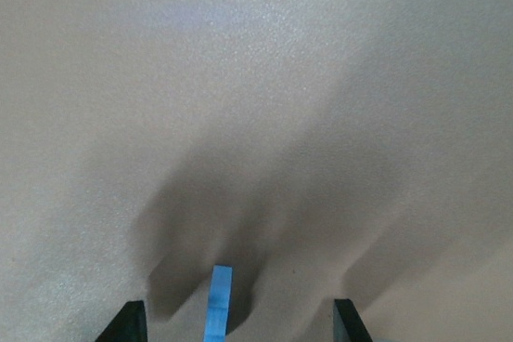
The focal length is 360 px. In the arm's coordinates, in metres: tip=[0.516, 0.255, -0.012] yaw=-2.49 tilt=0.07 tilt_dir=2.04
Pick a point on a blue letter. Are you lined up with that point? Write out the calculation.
Blue letter: pixel (216, 329)
Where the gripper would land: (240, 308)
Offset right in the image ~ -0.008 m
Offset up in the image ~ 0.006 m, after correcting for the viewing angle (in raw pixels, the point is below the landing spot)
Image right, in the arm's axes = (cos(yaw), sin(yaw)) = (cos(-2.49), sin(-2.49)) = (-0.795, -0.606)
Image up, in the arm's axes = (-sin(yaw), cos(yaw)) = (0.606, -0.795)
Move = offset right * image right + offset up * image up = -0.008 * (-0.795, -0.606) + 0.006 * (0.606, -0.795) = (0.010, 0.000) m
Goal = tip + move = (0.516, 0.255) + (0.010, 0.000) = (0.526, 0.255) m
Length of the move = sqrt(0.010**2 + 0.000**2) = 0.010 m
Lined up (within 0.02 m)? 0.010 < 0.02, so yes
